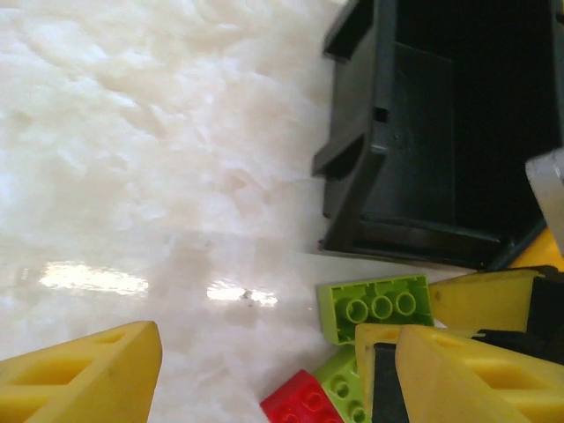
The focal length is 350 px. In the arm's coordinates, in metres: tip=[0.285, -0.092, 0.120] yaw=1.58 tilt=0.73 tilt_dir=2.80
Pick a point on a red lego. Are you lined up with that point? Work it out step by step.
Red lego: at (300, 401)
Going straight down, the gripper lands at: (221, 316)
Offset right in the image: about 0.040 m
Offset up in the image: about -0.041 m
Image right, in the arm's axes = (cos(yaw), sin(yaw)) = (cos(1.58), sin(1.58)) = (-0.009, 1.000)
Image up, in the arm's axes = (-sin(yaw), cos(yaw)) = (-1.000, -0.009)
Move = offset right * image right + offset up * image up = 0.040 * (-0.009, 1.000) + (-0.041) * (-1.000, -0.009) = (0.041, 0.040) m
Target = tip + move = (0.285, -0.092) + (0.041, 0.040) = (0.326, -0.052) m
Length of the move = sqrt(0.041^2 + 0.040^2) = 0.057 m
Lined up (within 0.02 m)? 0.057 >= 0.02, so no
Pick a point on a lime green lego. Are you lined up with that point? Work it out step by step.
Lime green lego: at (392, 300)
Going straight down, the gripper lands at: (221, 316)
Offset right in the image: about 0.096 m
Offset up in the image: about 0.010 m
Image right, in the arm's axes = (cos(yaw), sin(yaw)) = (cos(1.58), sin(1.58)) = (-0.009, 1.000)
Image up, in the arm's axes = (-sin(yaw), cos(yaw)) = (-1.000, -0.009)
Move = offset right * image right + offset up * image up = 0.096 * (-0.009, 1.000) + 0.010 * (-1.000, -0.009) = (-0.011, 0.096) m
Target = tip + move = (0.285, -0.092) + (-0.011, 0.096) = (0.274, 0.004) m
Length of the move = sqrt((-0.011)^2 + 0.096^2) = 0.097 m
Lined up (within 0.02 m)? 0.097 >= 0.02, so no
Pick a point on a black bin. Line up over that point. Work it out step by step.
Black bin: at (447, 87)
Going straight down, the gripper lands at: (221, 316)
Offset right in the image: about 0.164 m
Offset up in the image: about 0.169 m
Image right, in the arm's axes = (cos(yaw), sin(yaw)) = (cos(1.58), sin(1.58)) = (-0.009, 1.000)
Image up, in the arm's axes = (-sin(yaw), cos(yaw)) = (-1.000, -0.009)
Move = offset right * image right + offset up * image up = 0.164 * (-0.009, 1.000) + 0.169 * (-1.000, -0.009) = (-0.170, 0.162) m
Target = tip + move = (0.285, -0.092) + (-0.170, 0.162) = (0.115, 0.070) m
Length of the move = sqrt((-0.170)^2 + 0.162^2) = 0.235 m
Lined up before moving (within 0.02 m)? 0.235 >= 0.02, so no
